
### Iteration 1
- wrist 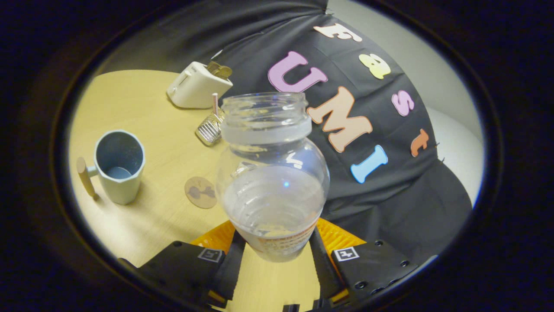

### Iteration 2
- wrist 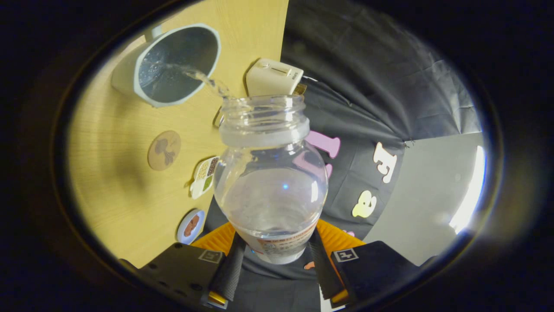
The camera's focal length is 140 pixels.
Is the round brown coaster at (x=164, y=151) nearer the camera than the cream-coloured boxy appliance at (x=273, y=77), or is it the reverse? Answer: round brown coaster
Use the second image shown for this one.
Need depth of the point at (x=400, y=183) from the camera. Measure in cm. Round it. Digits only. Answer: 97
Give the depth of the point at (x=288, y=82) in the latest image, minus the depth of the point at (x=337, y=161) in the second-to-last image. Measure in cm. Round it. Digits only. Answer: -48
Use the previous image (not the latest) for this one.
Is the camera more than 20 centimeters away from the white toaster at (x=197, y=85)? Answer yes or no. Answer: yes
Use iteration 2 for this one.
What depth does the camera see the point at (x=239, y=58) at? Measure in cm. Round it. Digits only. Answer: 25
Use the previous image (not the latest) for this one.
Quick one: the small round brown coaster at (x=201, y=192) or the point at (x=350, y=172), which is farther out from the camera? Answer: point at (x=350, y=172)
